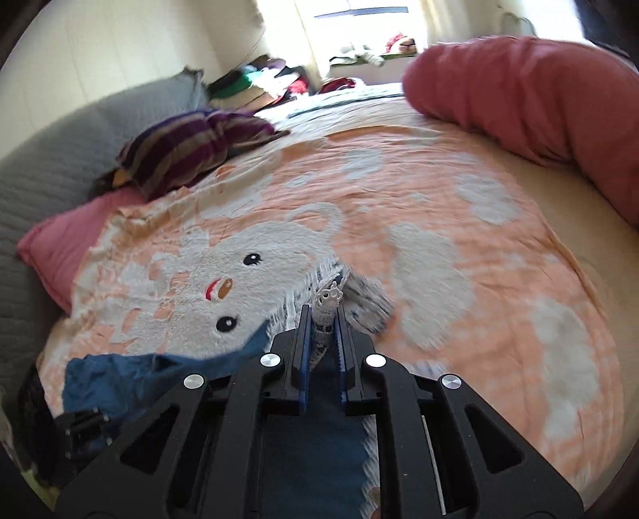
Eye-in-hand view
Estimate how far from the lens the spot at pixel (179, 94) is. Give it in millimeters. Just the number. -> 1175
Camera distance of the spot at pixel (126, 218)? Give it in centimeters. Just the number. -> 53.3
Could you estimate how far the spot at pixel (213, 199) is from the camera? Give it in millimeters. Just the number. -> 550
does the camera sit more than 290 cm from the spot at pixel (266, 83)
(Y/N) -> N
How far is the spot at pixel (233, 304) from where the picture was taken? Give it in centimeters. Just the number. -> 30.1
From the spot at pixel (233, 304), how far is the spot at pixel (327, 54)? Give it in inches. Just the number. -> 113.0
